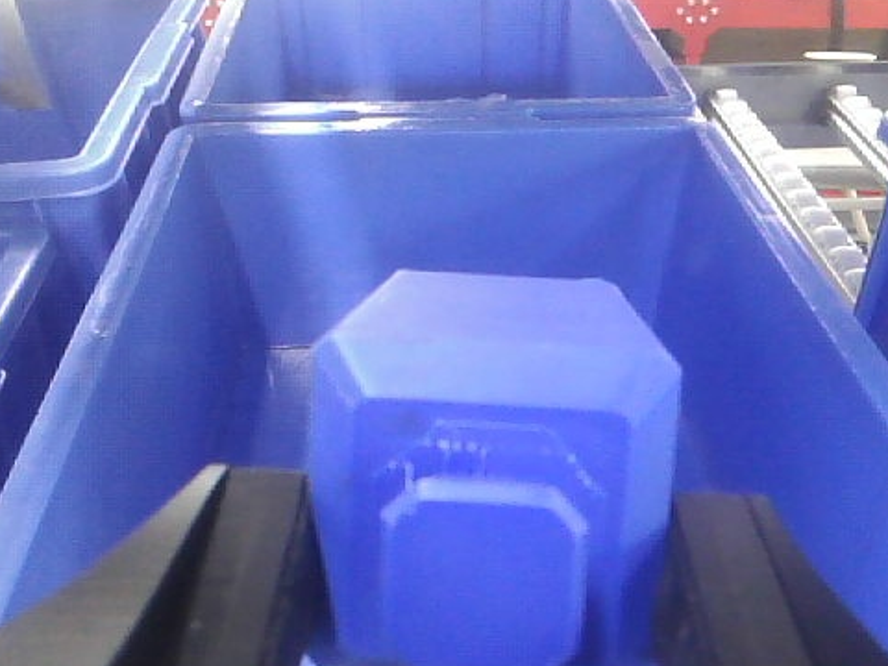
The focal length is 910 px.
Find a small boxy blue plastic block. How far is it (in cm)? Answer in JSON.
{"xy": [493, 426], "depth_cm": 9.4}
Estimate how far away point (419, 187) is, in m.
0.60
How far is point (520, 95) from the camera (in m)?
1.03
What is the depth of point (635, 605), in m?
0.10
